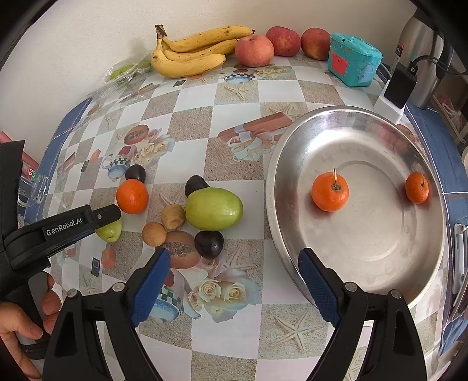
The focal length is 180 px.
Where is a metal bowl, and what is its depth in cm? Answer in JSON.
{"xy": [384, 242], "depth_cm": 13.7}
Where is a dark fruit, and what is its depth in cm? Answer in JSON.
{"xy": [208, 242], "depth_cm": 15.4}
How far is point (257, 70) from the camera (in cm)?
25.6
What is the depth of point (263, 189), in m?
0.181
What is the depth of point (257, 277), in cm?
15.2
